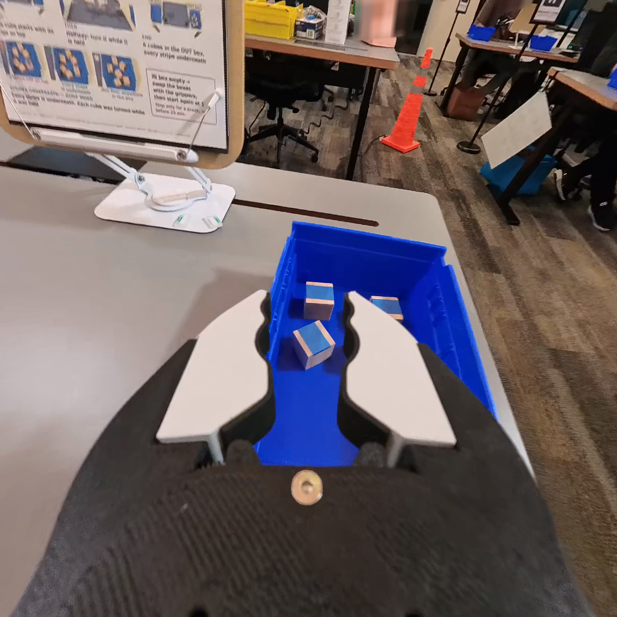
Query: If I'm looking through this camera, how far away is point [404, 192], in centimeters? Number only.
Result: 64.2
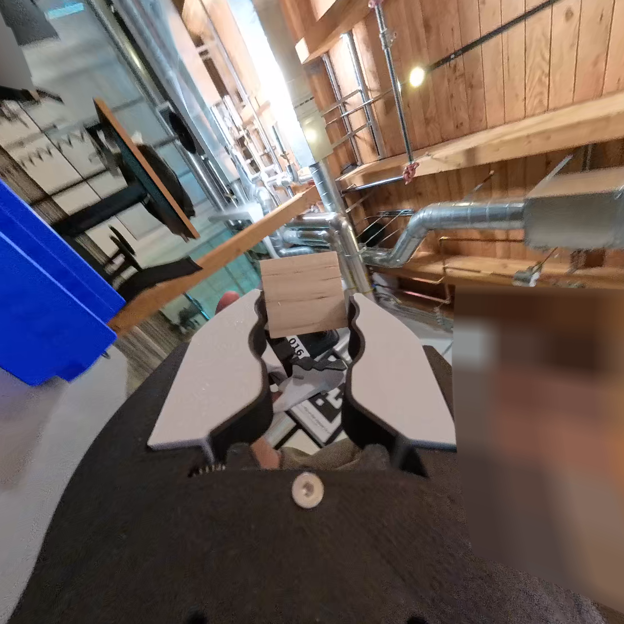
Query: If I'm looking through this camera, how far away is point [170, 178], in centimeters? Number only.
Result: 149.5
